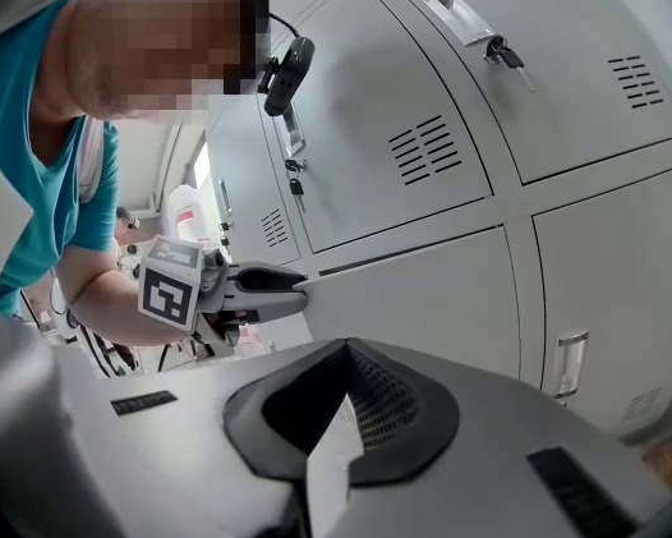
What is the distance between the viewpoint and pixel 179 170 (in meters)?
2.515

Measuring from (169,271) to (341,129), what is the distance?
263mm

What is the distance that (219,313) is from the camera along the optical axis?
206 mm

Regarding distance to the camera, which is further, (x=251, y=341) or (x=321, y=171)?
(x=251, y=341)

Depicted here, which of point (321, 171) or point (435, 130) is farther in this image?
point (321, 171)

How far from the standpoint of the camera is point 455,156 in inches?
6.16

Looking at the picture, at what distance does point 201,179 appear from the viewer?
2.390 metres

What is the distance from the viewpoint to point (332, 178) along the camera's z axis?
0.825 ft

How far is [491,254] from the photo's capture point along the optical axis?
166 mm

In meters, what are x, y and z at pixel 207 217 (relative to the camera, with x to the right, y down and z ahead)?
(-1.082, -0.401, 1.420)

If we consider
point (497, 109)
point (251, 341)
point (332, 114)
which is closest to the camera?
point (497, 109)

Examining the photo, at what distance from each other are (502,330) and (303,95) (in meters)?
0.433

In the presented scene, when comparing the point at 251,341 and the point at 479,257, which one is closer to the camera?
the point at 479,257

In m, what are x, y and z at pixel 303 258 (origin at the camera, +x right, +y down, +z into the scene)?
(-0.057, -0.017, 0.333)

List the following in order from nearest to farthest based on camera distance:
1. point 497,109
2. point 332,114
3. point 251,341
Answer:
point 497,109
point 332,114
point 251,341

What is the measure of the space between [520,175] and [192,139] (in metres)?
3.364

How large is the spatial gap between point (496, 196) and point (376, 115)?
16.7 centimetres

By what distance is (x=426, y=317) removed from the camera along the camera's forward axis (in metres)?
0.228

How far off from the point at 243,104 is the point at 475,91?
1.502ft

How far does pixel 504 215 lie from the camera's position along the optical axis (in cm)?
14.7

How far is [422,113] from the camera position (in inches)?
6.23

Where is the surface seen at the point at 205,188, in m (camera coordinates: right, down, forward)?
(-1.875, -1.087, 2.302)

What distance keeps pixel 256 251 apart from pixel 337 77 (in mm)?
369
